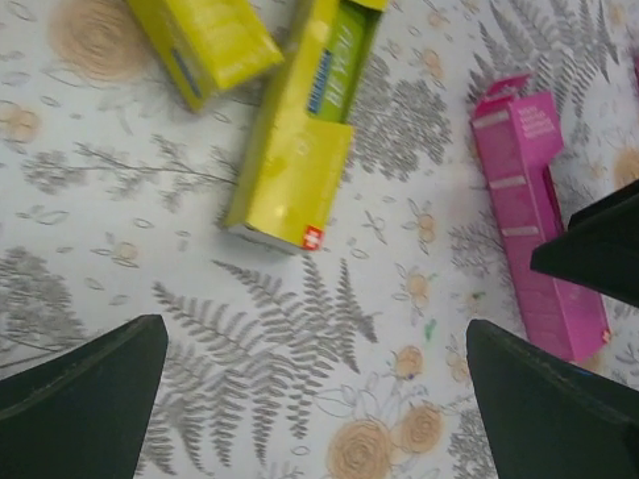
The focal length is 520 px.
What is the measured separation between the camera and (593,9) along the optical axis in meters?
0.376

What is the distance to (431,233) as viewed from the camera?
0.980 feet

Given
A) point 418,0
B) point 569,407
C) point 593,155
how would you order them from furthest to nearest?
point 593,155 > point 418,0 > point 569,407

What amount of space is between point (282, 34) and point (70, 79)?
0.104m

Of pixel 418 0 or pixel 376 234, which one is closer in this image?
pixel 376 234

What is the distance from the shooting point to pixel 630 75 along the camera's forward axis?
0.391 m

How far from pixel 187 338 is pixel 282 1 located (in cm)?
17.3

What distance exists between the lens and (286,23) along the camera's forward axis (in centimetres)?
26.6

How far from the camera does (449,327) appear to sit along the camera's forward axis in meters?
0.301

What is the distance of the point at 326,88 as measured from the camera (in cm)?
24.2

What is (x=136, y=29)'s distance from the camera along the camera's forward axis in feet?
0.763

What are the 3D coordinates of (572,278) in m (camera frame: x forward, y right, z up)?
(0.256, 0.126, -0.019)

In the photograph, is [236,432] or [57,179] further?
[236,432]

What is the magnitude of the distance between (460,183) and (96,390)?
0.827 feet

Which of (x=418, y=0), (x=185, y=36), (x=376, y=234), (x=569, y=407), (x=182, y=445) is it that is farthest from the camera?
(x=418, y=0)

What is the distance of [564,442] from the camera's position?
8.9 cm

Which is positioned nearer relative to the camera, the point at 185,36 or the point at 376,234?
the point at 185,36

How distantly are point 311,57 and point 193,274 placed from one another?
11.1 centimetres

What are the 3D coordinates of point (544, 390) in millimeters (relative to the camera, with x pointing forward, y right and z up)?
(97, 43, -29)

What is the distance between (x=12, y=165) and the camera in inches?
8.16

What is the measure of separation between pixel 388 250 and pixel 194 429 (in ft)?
0.445

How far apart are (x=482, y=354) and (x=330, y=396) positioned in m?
0.144

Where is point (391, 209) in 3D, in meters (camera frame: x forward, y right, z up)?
(0.287, 0.040, 0.016)
